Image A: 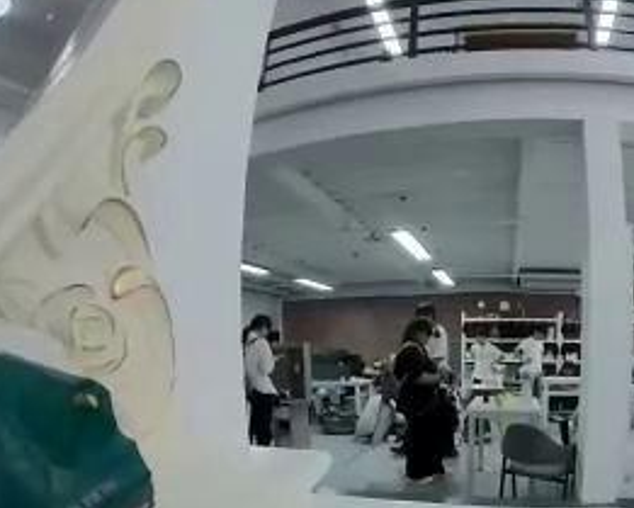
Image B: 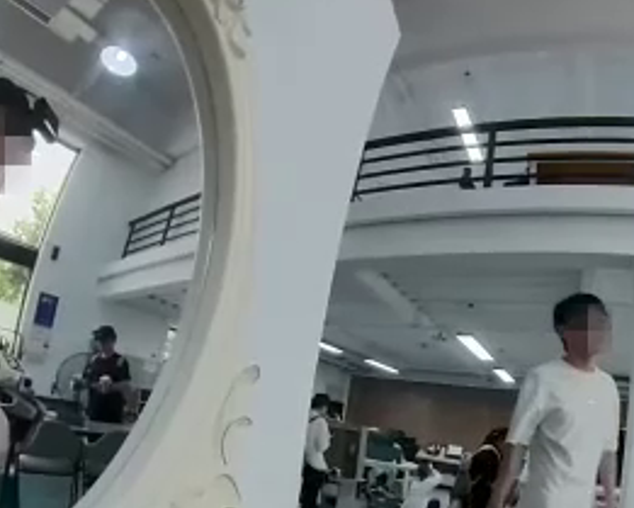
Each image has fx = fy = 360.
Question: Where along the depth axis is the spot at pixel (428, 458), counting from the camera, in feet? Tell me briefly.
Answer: 13.4 feet or so.

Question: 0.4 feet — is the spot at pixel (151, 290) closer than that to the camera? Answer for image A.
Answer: nope

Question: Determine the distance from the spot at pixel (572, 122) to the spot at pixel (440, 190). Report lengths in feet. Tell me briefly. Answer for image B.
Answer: Looks like 3.9 feet.

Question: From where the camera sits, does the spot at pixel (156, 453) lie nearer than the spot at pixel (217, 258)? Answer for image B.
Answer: yep

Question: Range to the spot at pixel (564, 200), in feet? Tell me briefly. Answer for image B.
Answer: The camera is 6.6 feet from the spot at pixel (564, 200).

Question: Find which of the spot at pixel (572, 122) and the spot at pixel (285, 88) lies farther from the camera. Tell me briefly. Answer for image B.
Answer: The spot at pixel (572, 122) is further.

